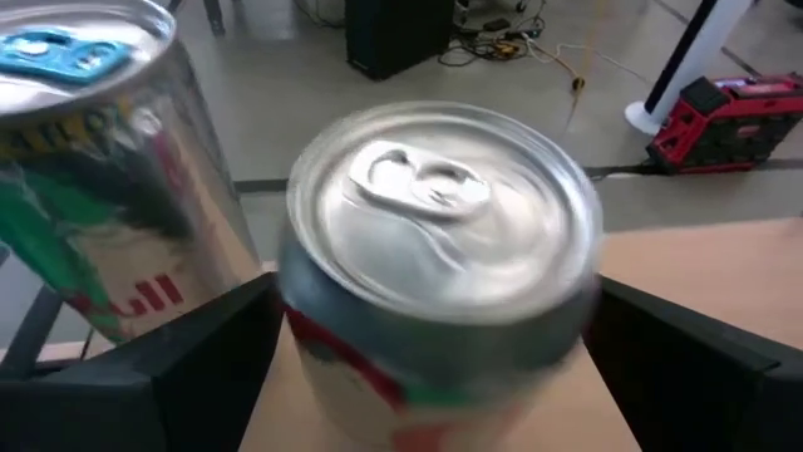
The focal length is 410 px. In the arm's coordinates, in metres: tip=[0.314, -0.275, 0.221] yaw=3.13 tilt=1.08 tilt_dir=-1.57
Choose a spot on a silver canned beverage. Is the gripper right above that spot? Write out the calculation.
Silver canned beverage: pixel (441, 251)
Where the gripper would land: (438, 293)
Error right in the picture ≈ -0.003 m
Error up in the picture ≈ -0.011 m (measured in the arm's xy plane; from this camera angle, the point appears above the landing spot)
Picture right, in the arm's axes = (cos(yaw), sin(yaw)) = (cos(3.13), sin(3.13)) = (-1.000, 0.012)
Picture up, in the arm's axes = (-sin(yaw), cos(yaw)) = (-0.012, -1.000)
Move = error right × picture right + error up × picture up = -0.003 × (-1.000, 0.012) + (-0.011) × (-0.012, -1.000) = (0.003, 0.011) m
Target = tip + move = (0.314, -0.275) + (0.003, 0.011) = (0.317, -0.264) m
Length of the move = √(0.003² + 0.011²) = 0.011 m
Lined up (within 0.02 m)? 0.011 < 0.02, so yes
